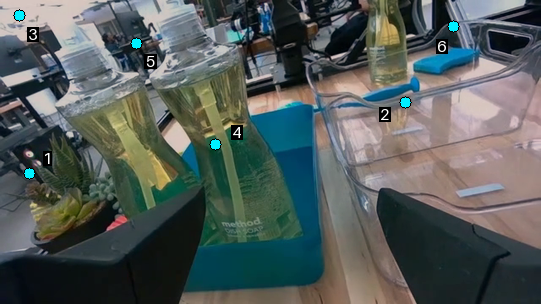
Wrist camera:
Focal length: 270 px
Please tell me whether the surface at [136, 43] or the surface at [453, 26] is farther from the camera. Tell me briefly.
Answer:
Farther: the surface at [136, 43]
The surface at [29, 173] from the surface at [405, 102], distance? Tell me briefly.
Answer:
Straight line: 4.35 m.
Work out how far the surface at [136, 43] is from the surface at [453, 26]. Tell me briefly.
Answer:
5.60 m
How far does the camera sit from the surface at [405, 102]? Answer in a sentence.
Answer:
The depth is 0.31 m.
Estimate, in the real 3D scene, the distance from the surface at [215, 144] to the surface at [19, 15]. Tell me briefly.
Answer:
approx 5.32 m
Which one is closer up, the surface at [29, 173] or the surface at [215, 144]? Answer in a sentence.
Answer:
The surface at [215, 144] sits closer.
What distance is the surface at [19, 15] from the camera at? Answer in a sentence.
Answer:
It's 3.75 m away.
